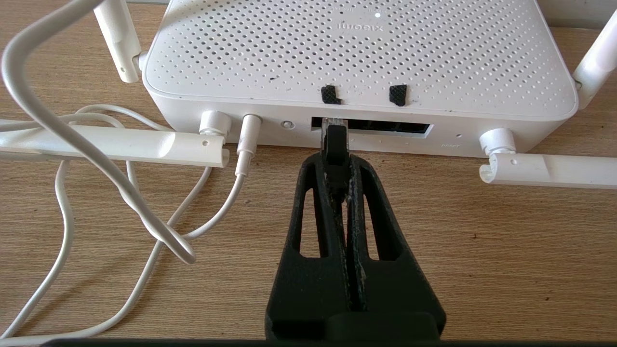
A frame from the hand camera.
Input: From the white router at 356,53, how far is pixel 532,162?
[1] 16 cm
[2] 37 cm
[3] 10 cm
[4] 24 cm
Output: 3
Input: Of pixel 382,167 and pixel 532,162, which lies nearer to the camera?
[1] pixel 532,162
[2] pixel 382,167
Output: 1
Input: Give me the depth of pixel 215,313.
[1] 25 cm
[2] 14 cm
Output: 2
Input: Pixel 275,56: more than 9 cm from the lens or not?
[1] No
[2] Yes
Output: 2
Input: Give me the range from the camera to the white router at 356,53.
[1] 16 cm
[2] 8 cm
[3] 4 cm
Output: 1
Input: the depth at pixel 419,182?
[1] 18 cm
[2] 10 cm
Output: 1
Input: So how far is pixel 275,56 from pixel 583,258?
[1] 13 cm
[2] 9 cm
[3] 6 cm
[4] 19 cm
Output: 4
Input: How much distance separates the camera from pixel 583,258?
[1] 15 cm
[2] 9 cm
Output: 1
